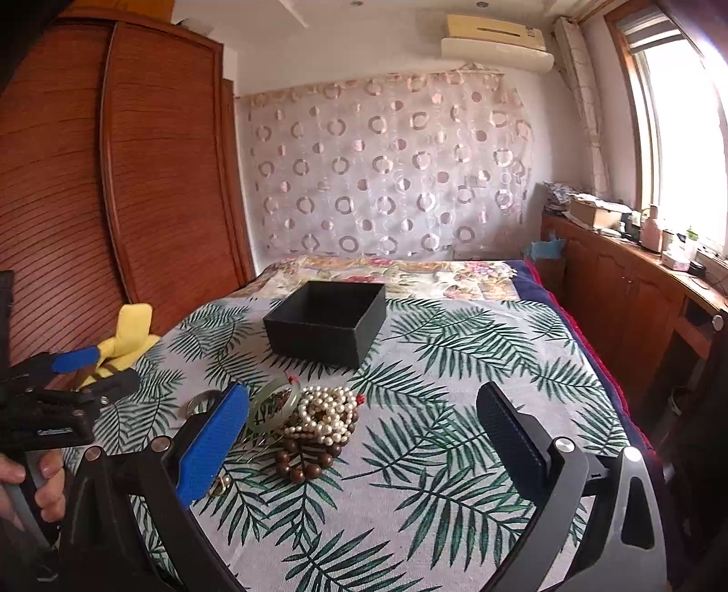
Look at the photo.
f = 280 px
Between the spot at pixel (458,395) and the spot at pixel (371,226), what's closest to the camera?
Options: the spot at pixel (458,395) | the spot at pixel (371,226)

the spot at pixel (458,395)

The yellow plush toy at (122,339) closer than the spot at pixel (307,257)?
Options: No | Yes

Yes

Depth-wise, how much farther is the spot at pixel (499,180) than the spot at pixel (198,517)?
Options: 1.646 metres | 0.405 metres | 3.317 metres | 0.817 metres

1.646 metres

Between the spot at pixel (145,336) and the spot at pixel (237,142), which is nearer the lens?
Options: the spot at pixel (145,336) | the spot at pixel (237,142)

the spot at pixel (145,336)

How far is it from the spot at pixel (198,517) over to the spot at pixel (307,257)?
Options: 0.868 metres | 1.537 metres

1.537 metres

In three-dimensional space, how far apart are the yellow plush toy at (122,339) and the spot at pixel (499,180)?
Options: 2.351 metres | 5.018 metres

2.351 metres

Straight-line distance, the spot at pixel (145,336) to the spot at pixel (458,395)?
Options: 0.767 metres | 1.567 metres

0.767 metres

